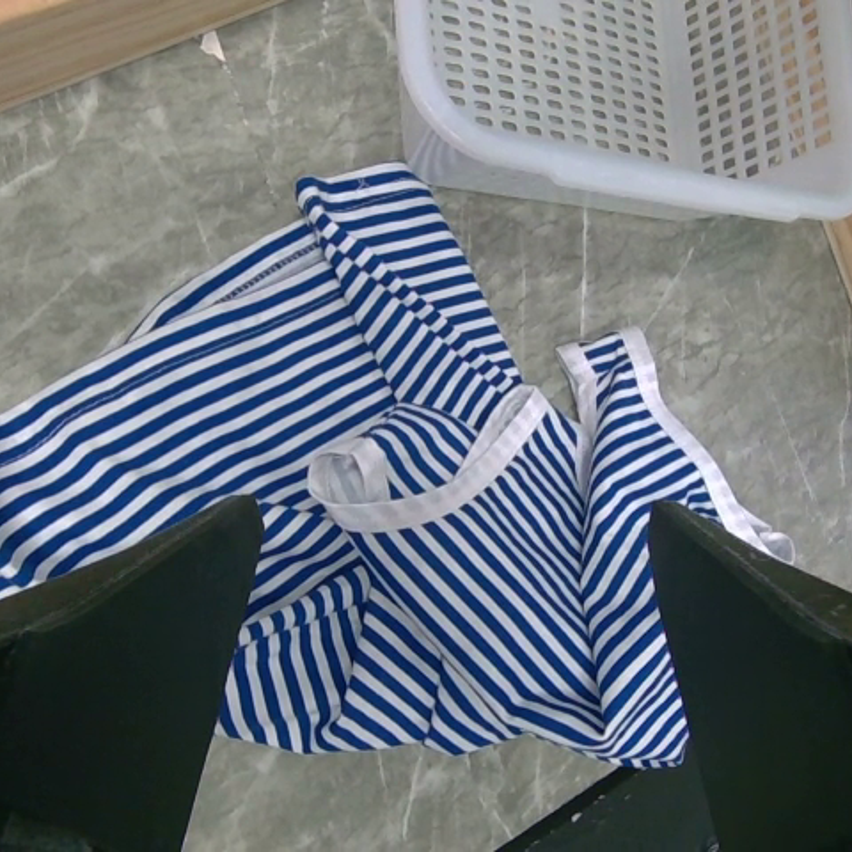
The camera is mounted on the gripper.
How much more must the gripper move forward for its fingers to be level with the striped cloth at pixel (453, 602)? [cm]
Answer:
5.0cm
Looking at the gripper, is the white basket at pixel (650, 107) off to its left or its right?
Answer:
right
Give the along-axis distance from the fingertip plane to the white basket. [cm]
Answer:
35.6cm
